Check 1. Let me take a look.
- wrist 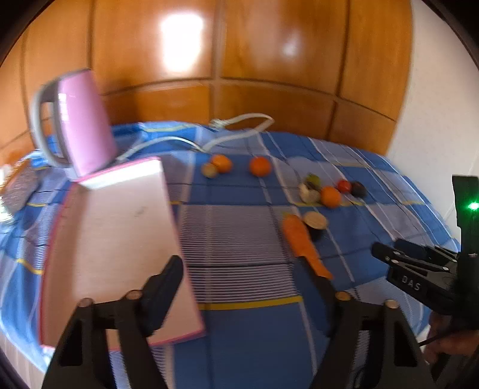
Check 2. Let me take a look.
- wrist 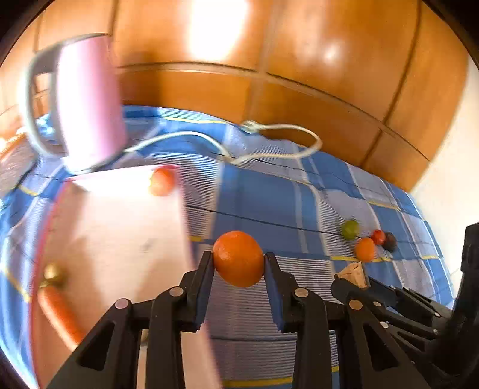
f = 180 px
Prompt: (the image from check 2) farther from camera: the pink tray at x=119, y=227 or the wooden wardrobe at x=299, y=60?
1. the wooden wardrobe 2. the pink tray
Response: 1.

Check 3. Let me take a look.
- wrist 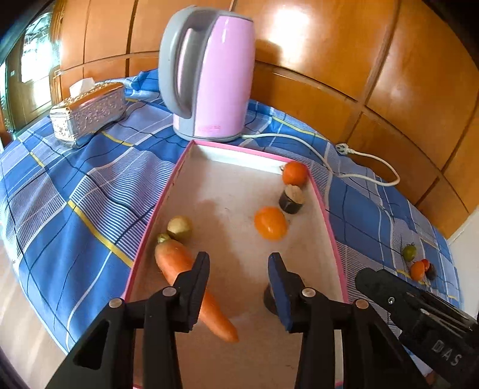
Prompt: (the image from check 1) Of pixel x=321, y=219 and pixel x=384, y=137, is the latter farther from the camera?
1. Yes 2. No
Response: 1.

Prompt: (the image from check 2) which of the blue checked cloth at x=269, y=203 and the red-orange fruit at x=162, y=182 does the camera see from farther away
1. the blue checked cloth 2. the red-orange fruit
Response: 1.

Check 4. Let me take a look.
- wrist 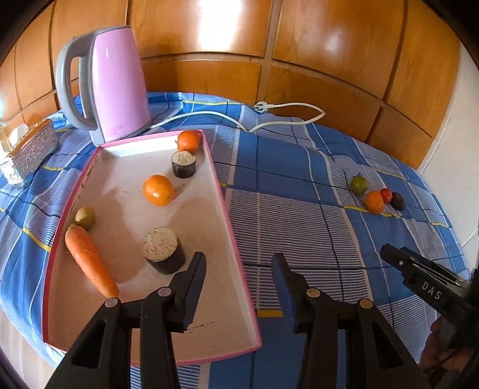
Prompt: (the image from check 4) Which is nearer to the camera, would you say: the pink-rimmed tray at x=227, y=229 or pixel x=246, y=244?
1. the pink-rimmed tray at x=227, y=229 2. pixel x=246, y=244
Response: 1.

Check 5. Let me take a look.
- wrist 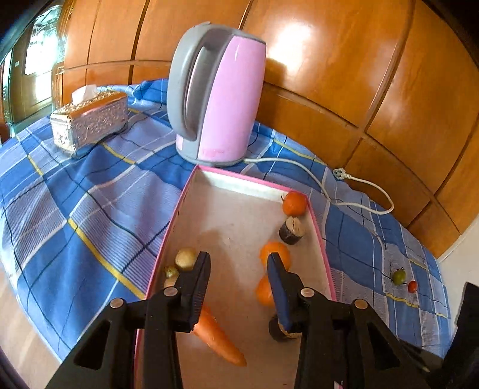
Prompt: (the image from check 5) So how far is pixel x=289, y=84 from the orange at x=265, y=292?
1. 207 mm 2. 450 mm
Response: 2.

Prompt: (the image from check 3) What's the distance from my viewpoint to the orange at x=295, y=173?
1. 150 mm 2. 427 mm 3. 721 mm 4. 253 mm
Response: 4.

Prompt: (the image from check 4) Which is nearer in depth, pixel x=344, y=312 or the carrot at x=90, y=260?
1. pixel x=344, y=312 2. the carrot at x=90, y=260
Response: 1.

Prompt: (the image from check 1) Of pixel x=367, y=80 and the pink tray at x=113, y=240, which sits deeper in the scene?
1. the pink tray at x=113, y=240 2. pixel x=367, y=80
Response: 2.

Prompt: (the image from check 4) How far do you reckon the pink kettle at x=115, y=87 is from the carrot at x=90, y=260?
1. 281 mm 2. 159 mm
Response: 1.

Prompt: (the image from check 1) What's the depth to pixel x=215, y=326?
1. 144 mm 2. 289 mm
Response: 1.

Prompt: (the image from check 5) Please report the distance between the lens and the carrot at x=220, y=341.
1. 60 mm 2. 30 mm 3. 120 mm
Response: 3.

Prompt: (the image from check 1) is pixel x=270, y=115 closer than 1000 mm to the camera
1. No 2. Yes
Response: 2.

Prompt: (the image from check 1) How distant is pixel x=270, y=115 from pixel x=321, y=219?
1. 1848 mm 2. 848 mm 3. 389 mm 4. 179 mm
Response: 3.

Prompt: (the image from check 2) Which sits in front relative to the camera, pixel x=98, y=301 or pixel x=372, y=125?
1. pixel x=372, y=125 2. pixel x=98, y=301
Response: 2.

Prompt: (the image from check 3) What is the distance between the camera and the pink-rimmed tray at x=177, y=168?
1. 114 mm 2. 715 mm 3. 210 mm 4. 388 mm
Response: 3.

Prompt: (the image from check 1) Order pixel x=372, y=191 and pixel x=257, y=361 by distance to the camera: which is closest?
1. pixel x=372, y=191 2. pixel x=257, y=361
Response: 2.

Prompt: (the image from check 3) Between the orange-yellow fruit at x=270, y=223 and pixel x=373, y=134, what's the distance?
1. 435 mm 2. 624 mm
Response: 1.

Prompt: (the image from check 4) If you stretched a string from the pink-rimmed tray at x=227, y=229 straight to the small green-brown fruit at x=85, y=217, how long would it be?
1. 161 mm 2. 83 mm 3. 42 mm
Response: 1.

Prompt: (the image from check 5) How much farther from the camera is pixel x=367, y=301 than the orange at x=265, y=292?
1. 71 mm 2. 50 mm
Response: 2.

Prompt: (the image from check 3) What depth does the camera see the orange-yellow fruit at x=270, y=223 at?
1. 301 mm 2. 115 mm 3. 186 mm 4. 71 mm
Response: 3.

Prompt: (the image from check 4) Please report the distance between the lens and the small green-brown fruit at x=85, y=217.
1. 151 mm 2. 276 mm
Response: 1.

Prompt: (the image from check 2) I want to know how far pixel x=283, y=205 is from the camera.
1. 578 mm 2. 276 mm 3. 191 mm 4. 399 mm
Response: 2.

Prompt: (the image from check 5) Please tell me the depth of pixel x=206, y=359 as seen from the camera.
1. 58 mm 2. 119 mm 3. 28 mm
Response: 2.

